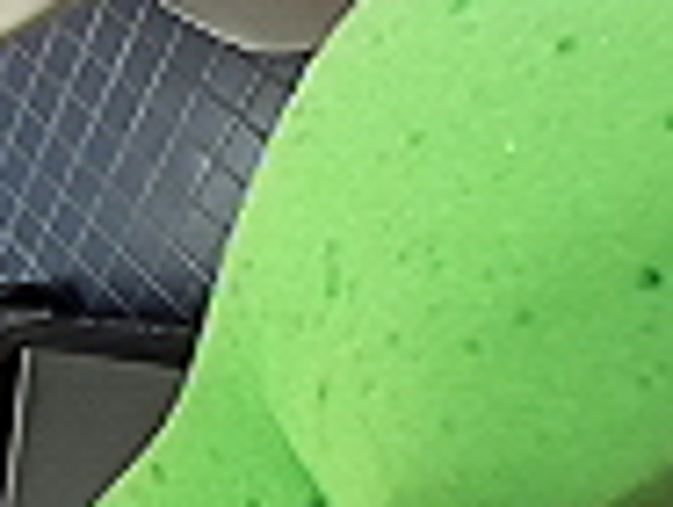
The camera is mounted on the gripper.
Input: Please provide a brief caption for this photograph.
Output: Speckled green surface beside dark grid
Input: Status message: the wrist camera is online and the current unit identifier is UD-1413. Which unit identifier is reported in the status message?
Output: The reported unit identifier is UD-1413.
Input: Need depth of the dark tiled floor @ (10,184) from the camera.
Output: 30.8 inches
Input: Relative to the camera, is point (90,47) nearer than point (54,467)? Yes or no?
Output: No
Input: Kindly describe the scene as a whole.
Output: A large, bright green object with a curved edge and dark specks fills most of the view. To its left is a dark blue-grey surface crossed by pale grid lines, with a dark grey, flat-faced object below it. The image is rather blurry.
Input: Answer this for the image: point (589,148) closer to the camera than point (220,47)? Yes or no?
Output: Yes
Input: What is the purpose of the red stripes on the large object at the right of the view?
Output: The large object at the right has no red stripes; it is bright green with scattered darker specks.
